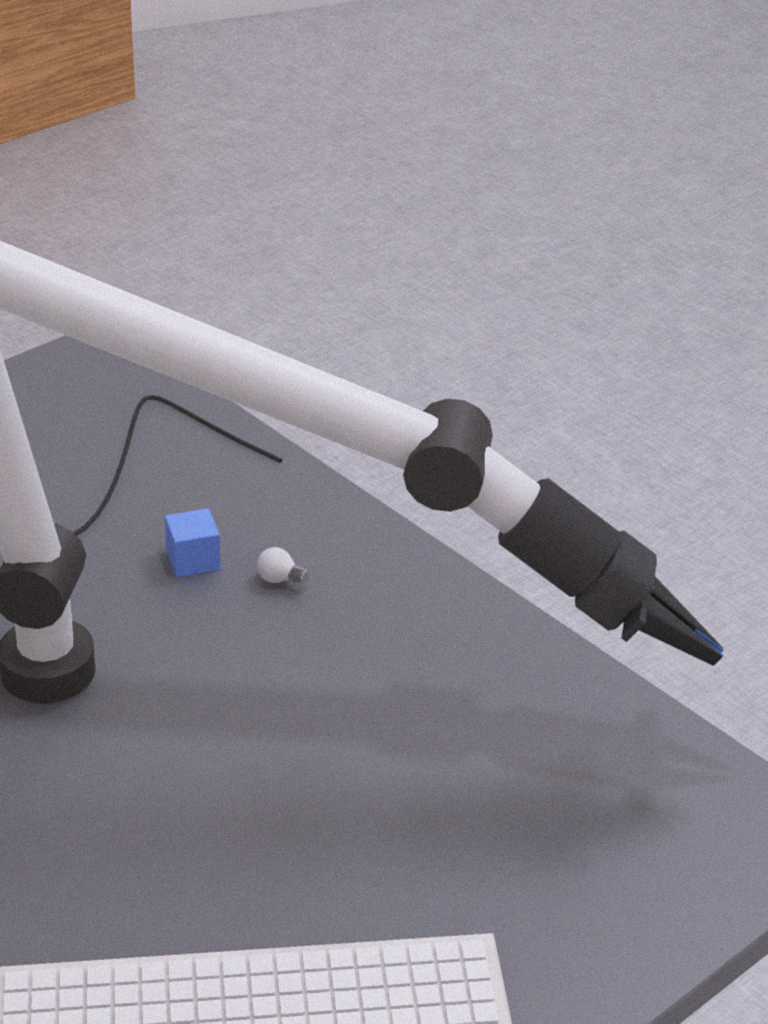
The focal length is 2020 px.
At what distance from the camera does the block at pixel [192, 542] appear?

roughly 1.8m

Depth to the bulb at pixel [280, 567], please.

roughly 1.8m

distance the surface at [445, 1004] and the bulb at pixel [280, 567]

roughly 0.5m

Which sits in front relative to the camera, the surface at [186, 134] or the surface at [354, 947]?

the surface at [354, 947]

